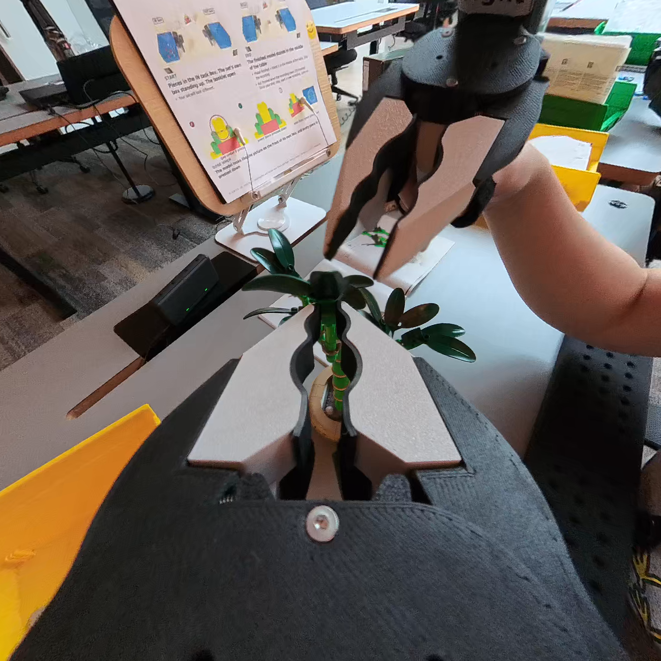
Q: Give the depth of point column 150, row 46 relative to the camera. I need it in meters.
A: It's about 0.33 m away.
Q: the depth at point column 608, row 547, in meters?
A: Close to 0.26 m.
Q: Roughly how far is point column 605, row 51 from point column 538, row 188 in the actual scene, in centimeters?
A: I'd say 76 cm.
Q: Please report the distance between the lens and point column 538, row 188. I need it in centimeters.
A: Estimated at 23 cm.
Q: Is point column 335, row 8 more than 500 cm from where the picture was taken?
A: no
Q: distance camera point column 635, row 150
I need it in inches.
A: I'd say 29 in.
